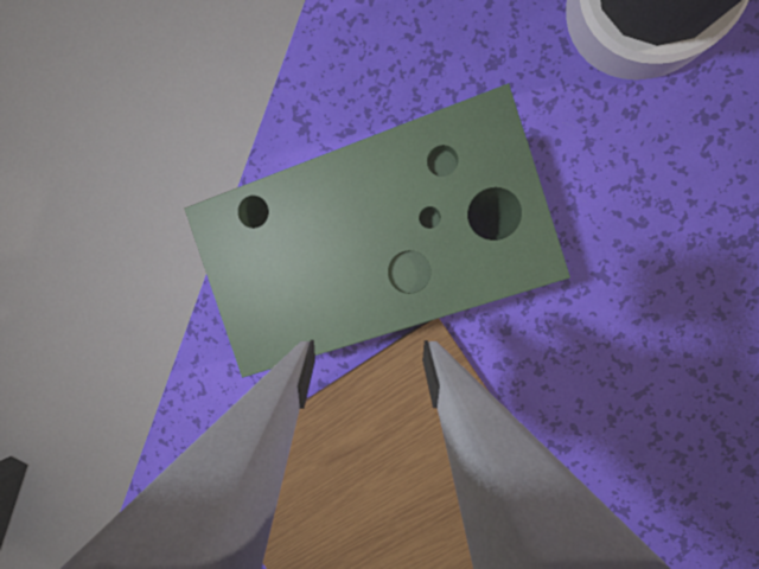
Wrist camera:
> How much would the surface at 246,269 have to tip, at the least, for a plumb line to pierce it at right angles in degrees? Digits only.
0
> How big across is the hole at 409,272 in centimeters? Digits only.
2
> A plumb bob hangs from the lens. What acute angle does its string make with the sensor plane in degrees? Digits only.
83
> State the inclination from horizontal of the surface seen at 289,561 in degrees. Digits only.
0
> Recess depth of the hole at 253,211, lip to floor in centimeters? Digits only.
2
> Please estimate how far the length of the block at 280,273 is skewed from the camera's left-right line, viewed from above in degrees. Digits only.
18
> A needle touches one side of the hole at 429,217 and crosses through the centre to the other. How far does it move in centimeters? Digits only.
1
